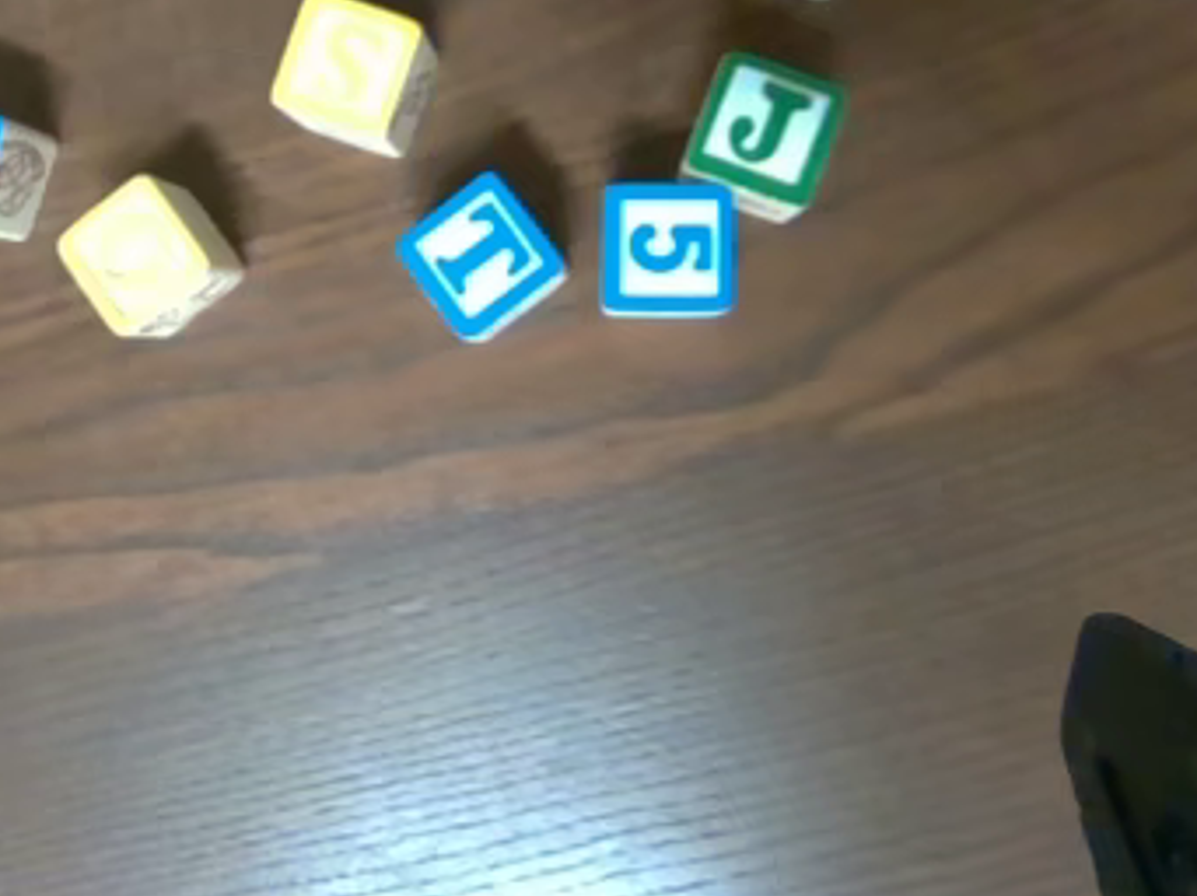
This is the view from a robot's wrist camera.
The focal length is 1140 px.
To bring the pale-yellow-topped cube at 358,71 to the horizontal middle of the image, push it to the right.
The pale-yellow-topped cube at 358,71 reaches the blue-framed cube at 481,257 after moving, by the camera's directions, 30mm to the right, 45mm down and 5mm back.
